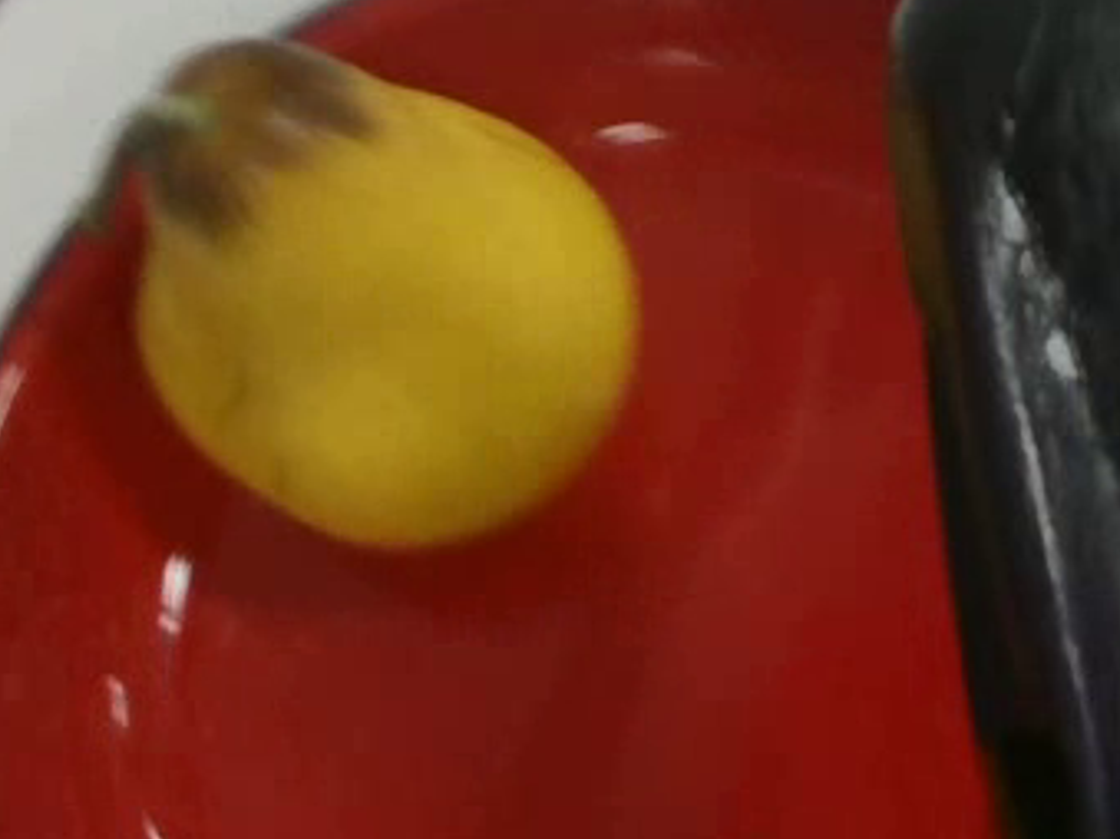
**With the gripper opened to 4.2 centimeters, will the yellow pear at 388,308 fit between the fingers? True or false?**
False

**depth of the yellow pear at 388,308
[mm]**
Approx. 289 millimeters

